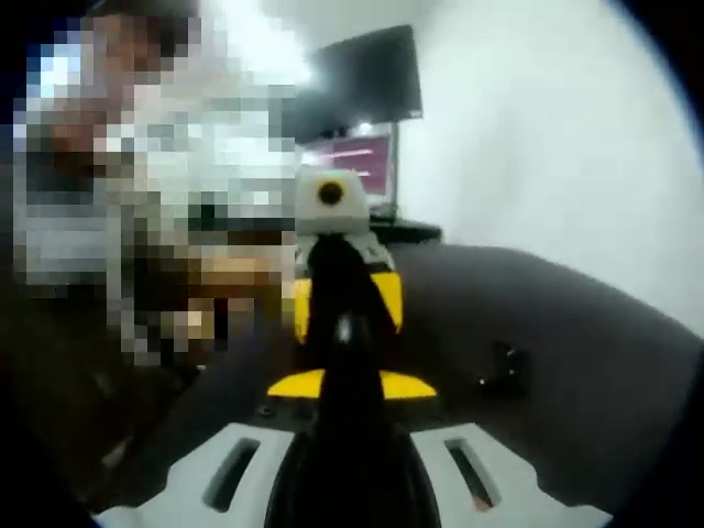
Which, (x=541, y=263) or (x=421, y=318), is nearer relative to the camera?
(x=421, y=318)

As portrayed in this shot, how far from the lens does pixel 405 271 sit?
1.300 ft

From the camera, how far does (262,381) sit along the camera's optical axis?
0.133m

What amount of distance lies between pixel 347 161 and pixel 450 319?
66.3cm

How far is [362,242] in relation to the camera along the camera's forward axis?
0.219 meters

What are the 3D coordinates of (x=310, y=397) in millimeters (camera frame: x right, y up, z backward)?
(-16, -52, -80)

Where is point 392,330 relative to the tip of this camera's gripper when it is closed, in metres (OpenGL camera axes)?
(0.013, 0.016, -0.008)

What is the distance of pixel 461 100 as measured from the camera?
0.739m

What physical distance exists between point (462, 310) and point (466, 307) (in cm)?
1.2

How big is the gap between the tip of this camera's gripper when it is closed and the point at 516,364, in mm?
117

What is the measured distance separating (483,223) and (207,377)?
0.987m

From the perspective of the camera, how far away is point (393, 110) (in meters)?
0.554

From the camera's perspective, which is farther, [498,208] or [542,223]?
[498,208]

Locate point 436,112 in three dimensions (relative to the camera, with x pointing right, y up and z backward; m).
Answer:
(0.428, 0.780, -0.950)

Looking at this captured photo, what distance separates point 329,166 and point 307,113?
232 millimetres

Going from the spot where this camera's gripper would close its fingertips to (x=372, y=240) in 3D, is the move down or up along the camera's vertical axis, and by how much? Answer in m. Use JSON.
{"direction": "up", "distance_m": 0.080}

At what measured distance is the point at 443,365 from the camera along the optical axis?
0.486 feet

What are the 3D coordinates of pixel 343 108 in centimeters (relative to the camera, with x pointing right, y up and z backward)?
(-2.9, 50.7, -63.0)

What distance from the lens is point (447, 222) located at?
1.117m

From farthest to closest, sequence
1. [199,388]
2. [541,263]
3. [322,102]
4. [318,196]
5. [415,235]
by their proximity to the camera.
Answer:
[415,235], [322,102], [541,263], [318,196], [199,388]

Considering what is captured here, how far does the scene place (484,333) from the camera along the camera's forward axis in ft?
0.607

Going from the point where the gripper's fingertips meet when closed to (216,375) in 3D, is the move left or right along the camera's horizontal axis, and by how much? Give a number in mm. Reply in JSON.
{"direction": "left", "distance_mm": 108}

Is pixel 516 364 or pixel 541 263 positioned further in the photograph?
pixel 541 263

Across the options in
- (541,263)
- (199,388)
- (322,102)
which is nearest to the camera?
(199,388)

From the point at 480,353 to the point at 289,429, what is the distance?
157mm

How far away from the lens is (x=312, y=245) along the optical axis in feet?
0.684
